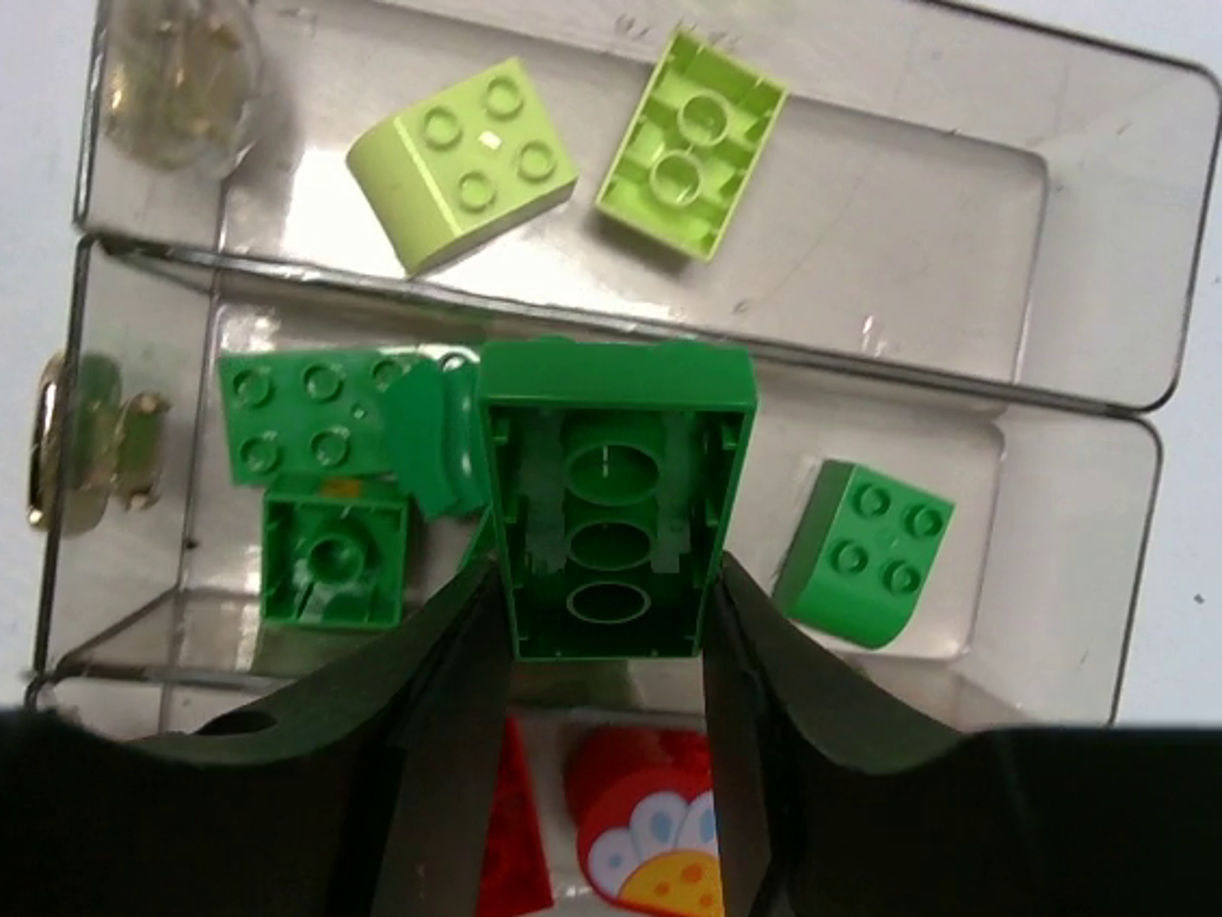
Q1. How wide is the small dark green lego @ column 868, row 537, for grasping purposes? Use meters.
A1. 0.036 meters

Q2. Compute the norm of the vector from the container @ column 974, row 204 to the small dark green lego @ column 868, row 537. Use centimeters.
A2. 10.3 centimeters

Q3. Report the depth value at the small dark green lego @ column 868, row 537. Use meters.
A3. 0.223 meters

